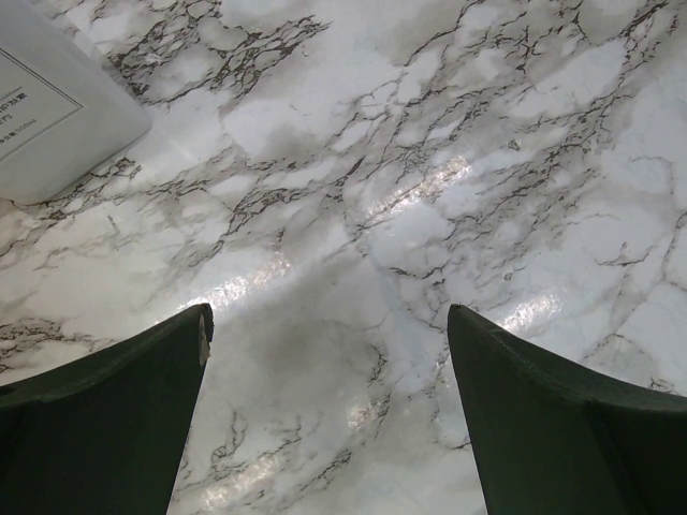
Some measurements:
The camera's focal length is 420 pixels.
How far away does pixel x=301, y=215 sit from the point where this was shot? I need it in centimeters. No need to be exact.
Around 22 centimeters.
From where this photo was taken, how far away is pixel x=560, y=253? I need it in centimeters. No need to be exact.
Around 22 centimeters.
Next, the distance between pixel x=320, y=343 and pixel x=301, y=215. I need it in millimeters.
Around 67 millimeters.
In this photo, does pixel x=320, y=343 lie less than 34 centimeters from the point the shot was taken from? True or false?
True.
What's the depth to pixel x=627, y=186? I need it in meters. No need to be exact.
Around 0.23 meters.
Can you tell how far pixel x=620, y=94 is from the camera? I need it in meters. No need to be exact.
Around 0.23 meters.
